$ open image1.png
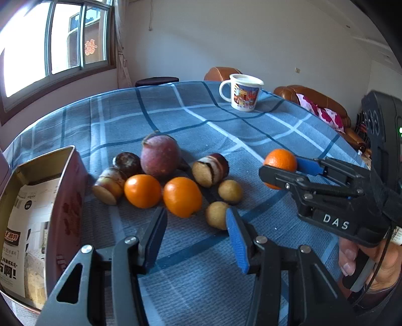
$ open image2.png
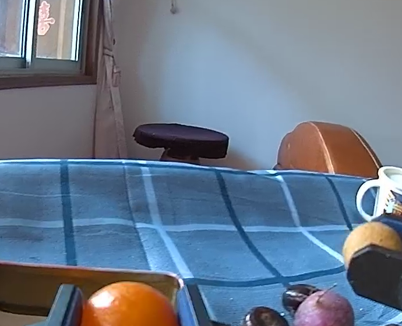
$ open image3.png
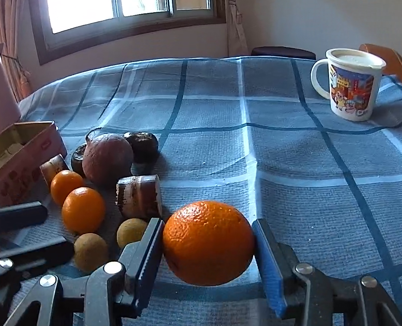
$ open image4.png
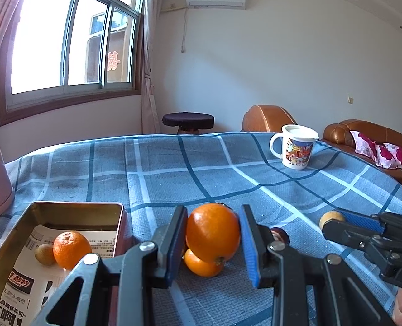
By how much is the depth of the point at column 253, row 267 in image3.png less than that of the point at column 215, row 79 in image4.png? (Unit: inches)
85.9 inches
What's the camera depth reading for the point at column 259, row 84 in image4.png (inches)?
88.3 inches
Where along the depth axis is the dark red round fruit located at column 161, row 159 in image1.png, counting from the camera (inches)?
6.1 inches
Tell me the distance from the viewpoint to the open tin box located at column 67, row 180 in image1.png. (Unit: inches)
4.7 inches
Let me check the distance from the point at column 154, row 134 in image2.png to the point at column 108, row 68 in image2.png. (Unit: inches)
24.3 inches
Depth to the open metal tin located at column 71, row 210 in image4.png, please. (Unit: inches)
7.9 inches
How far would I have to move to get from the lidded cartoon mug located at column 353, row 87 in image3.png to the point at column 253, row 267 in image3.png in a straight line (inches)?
11.0 inches
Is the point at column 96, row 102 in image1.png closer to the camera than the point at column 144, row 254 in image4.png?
no
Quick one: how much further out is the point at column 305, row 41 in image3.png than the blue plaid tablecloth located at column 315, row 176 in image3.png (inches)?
68.2 inches
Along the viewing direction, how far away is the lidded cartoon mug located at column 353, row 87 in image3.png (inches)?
10.0 inches
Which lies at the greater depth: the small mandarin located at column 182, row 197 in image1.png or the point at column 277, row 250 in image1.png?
the small mandarin located at column 182, row 197 in image1.png
